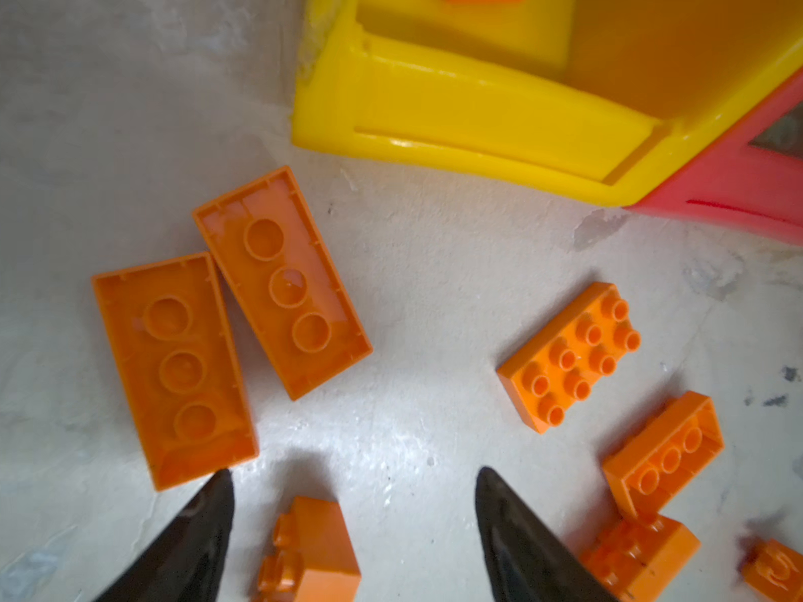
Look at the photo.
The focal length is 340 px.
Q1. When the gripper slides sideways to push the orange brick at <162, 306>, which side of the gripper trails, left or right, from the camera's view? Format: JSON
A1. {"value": "right"}

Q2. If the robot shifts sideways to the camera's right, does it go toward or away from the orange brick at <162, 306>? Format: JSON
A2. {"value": "away from"}

